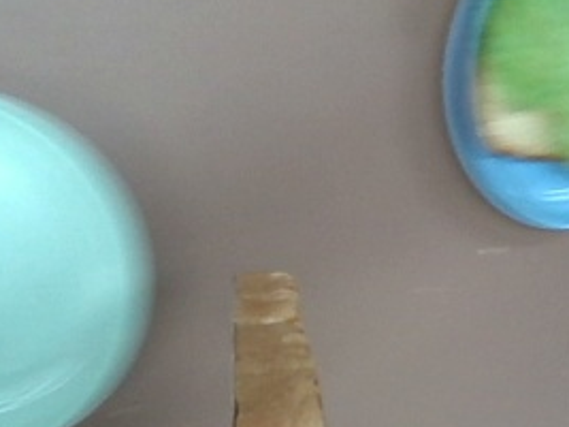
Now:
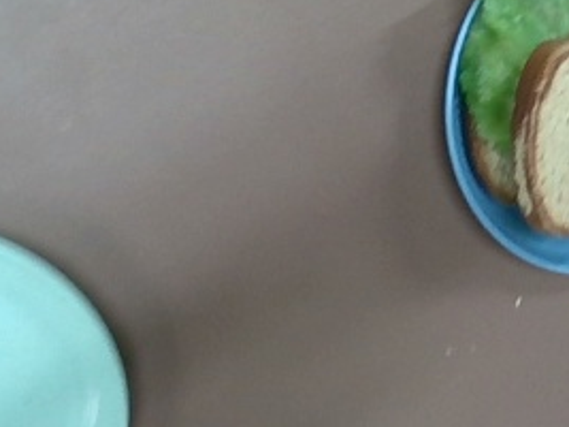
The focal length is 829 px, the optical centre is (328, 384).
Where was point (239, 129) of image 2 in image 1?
[265, 50]
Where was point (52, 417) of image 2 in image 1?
[58, 304]
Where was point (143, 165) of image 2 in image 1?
[174, 71]
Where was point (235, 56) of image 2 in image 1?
out of view
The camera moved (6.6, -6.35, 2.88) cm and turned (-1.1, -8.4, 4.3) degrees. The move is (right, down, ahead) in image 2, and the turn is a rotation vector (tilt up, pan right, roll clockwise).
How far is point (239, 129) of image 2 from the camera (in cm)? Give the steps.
Match in image 1: (265, 50)
Lens distortion: small
With the camera's turn undone = (265, 50) rotated by (1.1, 8.4, -4.3) degrees = (361, 33)
Shift in x = 361 - 239 = 122 px
Pixels from centre = 361 - 328 = 33 px
Depth = (focal length * move right - pixels from centre * move ahead) / shift = (829 * 6.6 - 33 * 2.88) / 122 = (5471.4 - 95.04) / 122 = 5376.36 / 122 = 44.1 cm
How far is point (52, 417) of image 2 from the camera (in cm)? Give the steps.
Match in image 1: (58, 304)
Lens distortion: small
With the camera's turn undone = (58, 304) rotated by (1.1, 8.4, -4.3) degrees = (181, 306)
Shift in x = 181 - 52 = 129 px
Pixels from centre = 181 - 328 = -147 px
Depth = (focal length * move right - pixels from centre * move ahead) / shift = (829 * 6.6 - (-147) * 2.88) / 129 = (5471.4 - (-423.36)) / 129 = 5894.76 / 129 = 45.7 cm
